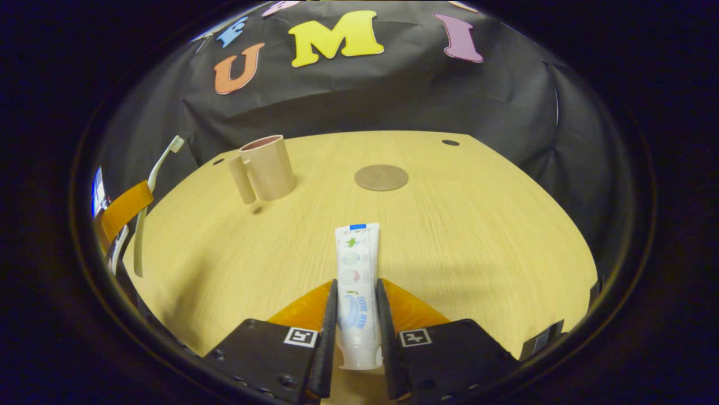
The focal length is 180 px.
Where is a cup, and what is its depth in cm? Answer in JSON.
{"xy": [267, 167], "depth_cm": 23.7}
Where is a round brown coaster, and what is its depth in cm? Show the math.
Pixel: (382, 177)
Opposite edges: (354, 177), (408, 177)
Apparent size = 408 - 354 = 54 px
True size ≈ 9.3 cm
Depth = focal length × true size / apparent size = 180 × 9.3 / 54 = 31.0 cm
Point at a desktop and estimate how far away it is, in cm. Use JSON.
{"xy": [477, 235], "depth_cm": 18.3}
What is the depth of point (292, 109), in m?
0.559
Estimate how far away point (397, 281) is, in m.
0.152
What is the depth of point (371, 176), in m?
0.304
